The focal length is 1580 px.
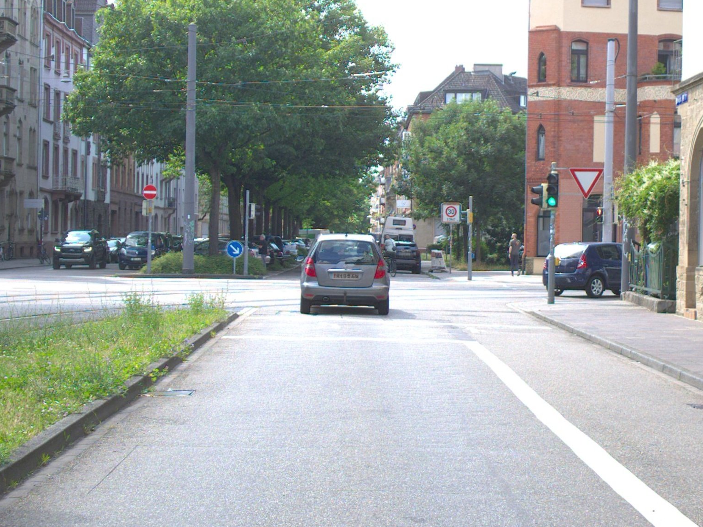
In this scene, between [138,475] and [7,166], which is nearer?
[138,475]

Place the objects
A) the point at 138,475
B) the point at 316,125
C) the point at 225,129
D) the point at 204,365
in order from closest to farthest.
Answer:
the point at 138,475 → the point at 204,365 → the point at 225,129 → the point at 316,125

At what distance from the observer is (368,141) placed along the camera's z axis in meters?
76.6

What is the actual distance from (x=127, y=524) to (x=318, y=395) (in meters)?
7.12

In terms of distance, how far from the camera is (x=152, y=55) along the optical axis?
6213 centimetres

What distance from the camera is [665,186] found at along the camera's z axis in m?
33.6

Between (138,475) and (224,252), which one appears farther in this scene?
(224,252)

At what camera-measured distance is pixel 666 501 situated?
953cm

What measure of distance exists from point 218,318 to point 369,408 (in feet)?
34.4

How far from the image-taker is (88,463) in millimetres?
10759

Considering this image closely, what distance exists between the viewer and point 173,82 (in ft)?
208

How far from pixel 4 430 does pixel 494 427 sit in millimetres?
4413

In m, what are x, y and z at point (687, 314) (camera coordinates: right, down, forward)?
(6.55, 0.99, 30.73)

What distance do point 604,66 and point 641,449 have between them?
58.8 meters

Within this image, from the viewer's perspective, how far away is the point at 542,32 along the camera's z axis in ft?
229

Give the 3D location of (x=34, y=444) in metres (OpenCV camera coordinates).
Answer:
(-2.12, 1.20, 10.58)

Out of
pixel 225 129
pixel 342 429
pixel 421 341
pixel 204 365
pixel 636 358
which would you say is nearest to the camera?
pixel 342 429

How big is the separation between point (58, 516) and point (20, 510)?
42 centimetres

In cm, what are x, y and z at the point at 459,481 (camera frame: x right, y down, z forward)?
(69, 139, 1014)

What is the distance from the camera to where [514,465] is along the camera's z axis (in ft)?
35.4

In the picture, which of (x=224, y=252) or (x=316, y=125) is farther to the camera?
(x=316, y=125)

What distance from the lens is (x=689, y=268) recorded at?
3096 centimetres

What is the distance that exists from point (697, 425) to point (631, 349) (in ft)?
29.0
